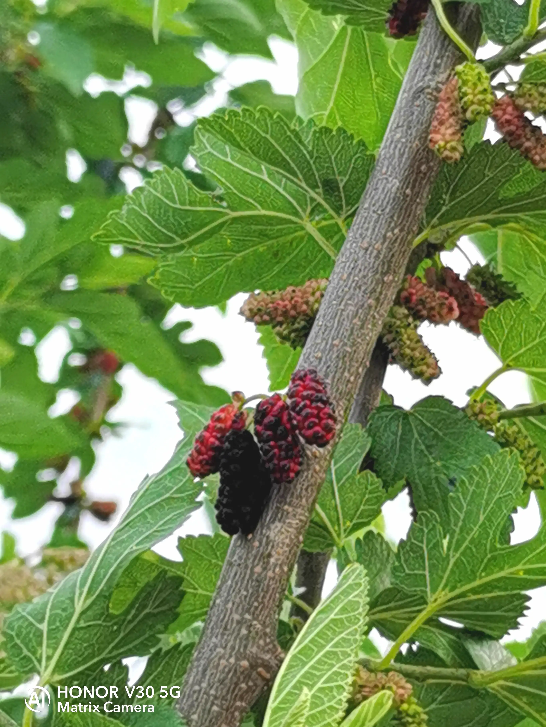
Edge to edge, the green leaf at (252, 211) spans 0.051 m.
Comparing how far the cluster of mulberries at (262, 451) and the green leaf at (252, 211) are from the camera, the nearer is the cluster of mulberries.
